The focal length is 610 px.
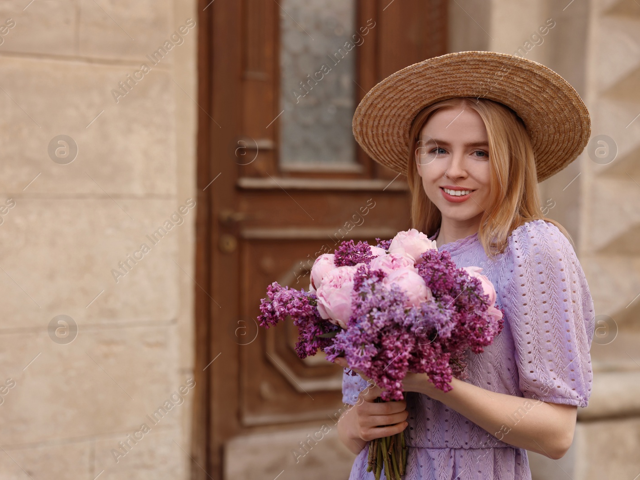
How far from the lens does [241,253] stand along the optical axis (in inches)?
127

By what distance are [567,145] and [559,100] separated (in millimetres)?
149

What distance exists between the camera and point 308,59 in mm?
3266

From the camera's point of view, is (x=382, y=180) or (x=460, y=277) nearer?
(x=460, y=277)

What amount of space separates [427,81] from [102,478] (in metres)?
2.30

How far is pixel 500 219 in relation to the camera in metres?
1.38

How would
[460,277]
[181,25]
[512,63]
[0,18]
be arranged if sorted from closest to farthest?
1. [460,277]
2. [512,63]
3. [0,18]
4. [181,25]

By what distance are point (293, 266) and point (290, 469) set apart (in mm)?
1078

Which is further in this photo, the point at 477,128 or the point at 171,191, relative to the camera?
the point at 171,191

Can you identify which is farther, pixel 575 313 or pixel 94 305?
pixel 94 305

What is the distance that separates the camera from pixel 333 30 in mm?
3304

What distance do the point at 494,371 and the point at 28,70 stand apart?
2256mm

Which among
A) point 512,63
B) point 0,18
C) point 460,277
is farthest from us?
point 0,18

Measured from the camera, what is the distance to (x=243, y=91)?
3152mm

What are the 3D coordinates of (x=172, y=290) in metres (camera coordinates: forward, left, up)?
(2.85, 0.69, -0.24)

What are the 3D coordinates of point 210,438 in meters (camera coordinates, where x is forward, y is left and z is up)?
(3.18, 0.57, -1.04)

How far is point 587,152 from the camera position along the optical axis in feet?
10.2

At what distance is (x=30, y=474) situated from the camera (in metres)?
2.63

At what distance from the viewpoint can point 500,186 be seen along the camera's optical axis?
1.37 m

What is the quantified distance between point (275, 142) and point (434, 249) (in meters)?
2.15

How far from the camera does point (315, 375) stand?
3347mm

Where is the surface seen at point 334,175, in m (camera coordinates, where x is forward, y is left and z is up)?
(3.38, -0.08, 0.36)

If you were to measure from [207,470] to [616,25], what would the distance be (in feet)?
10.3
